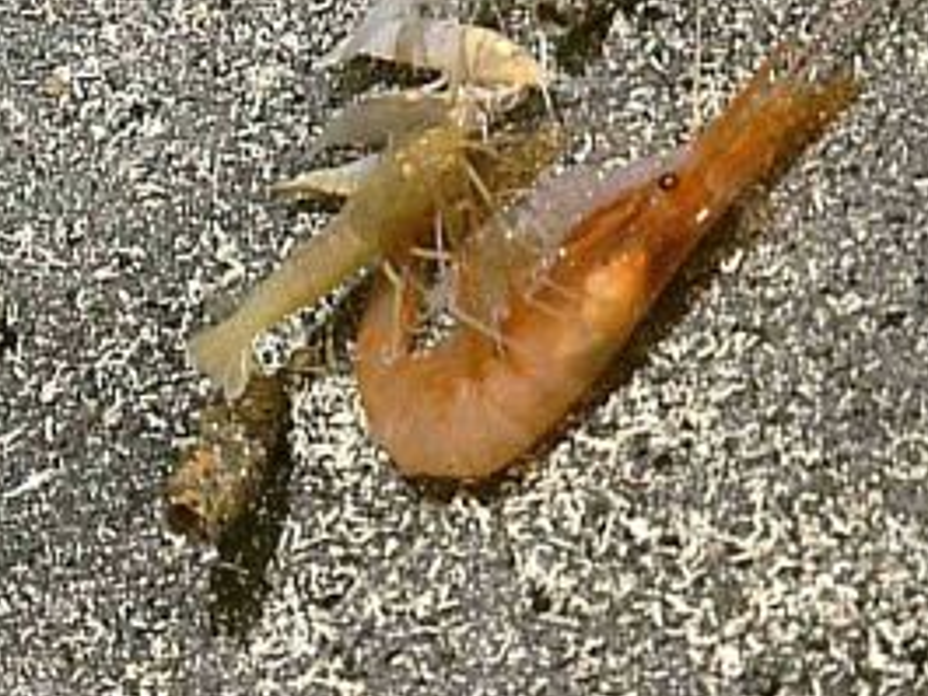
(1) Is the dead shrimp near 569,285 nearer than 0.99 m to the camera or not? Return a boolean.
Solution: true
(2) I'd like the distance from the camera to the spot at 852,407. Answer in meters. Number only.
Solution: 0.412
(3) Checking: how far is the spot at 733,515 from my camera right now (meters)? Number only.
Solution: 0.414
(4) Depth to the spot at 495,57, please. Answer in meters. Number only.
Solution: 0.434
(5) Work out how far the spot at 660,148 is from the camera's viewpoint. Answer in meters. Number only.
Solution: 0.427
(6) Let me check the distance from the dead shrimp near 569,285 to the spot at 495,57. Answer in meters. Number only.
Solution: 0.034
